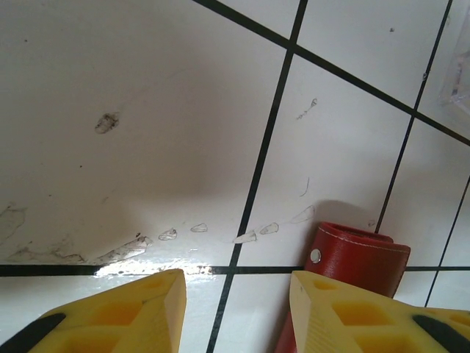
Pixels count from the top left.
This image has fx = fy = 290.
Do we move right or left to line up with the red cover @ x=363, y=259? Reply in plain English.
The red cover? right.
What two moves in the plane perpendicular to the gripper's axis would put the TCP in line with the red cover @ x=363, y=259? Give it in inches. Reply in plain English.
Shift 2.4 in to the right and 0.9 in down.
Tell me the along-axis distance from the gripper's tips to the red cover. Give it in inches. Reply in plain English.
Estimated 1.5 in.
